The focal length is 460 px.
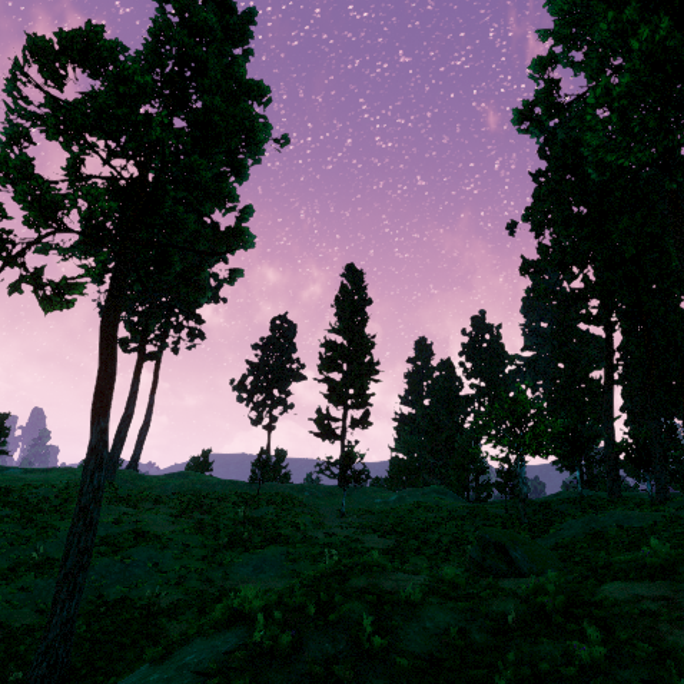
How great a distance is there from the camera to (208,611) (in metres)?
15.3

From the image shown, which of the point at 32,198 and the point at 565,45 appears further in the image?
the point at 565,45

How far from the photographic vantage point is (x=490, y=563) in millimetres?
14289

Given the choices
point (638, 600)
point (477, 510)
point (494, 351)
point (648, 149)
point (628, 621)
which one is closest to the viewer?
point (628, 621)

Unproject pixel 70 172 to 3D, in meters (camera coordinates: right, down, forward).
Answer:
(-8.92, -5.70, 16.00)

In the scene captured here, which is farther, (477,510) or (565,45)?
(477,510)

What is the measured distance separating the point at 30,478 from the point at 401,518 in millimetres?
26680

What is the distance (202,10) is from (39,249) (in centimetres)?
1020

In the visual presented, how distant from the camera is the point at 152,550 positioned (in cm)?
2090

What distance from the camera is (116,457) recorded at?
36144mm

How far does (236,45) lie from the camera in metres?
19.2

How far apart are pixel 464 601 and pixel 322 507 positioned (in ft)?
99.0

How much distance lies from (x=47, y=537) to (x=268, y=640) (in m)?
20.6

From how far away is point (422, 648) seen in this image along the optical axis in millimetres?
7903

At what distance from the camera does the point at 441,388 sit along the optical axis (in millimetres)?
64258

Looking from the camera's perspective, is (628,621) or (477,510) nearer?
(628,621)

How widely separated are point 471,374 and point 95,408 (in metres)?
54.1

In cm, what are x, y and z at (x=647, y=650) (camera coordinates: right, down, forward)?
(404, 405, 584)

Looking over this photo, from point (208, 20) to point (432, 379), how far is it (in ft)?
208

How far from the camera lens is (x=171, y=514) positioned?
96.5ft

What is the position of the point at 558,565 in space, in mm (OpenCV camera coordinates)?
(6783, 6930, 13937)

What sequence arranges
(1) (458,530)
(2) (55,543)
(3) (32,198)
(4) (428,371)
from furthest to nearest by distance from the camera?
(4) (428,371)
(1) (458,530)
(2) (55,543)
(3) (32,198)

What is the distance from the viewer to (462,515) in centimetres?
2920
